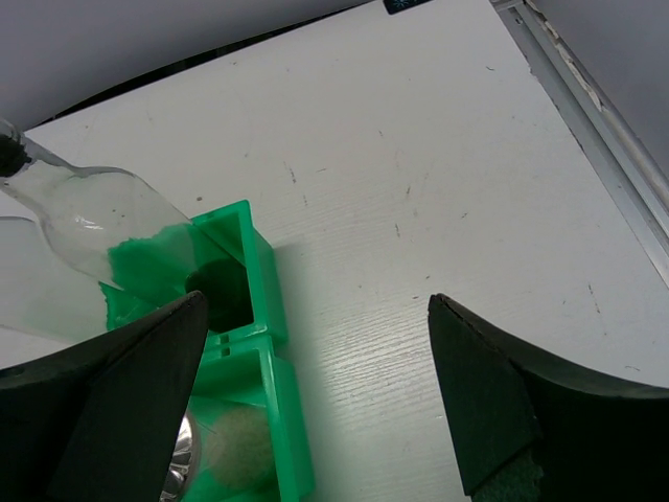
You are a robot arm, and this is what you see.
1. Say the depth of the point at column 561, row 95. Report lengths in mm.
426 mm
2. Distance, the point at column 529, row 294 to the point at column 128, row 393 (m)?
0.330 m
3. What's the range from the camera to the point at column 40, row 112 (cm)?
60.7 cm
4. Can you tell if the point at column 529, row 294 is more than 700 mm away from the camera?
no
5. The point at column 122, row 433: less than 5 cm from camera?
no
